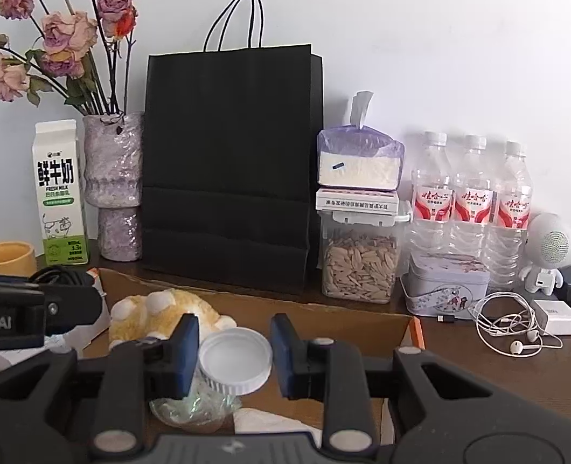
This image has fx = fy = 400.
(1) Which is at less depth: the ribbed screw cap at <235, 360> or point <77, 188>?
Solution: The ribbed screw cap at <235, 360>, I think.
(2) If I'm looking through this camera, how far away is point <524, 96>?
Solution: Point <524, 96> sits about 0.506 metres away.
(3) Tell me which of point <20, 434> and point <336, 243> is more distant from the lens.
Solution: Point <336, 243> is the more distant one.
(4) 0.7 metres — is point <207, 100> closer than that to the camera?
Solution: Yes
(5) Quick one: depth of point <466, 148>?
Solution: Estimated at 0.529 metres.
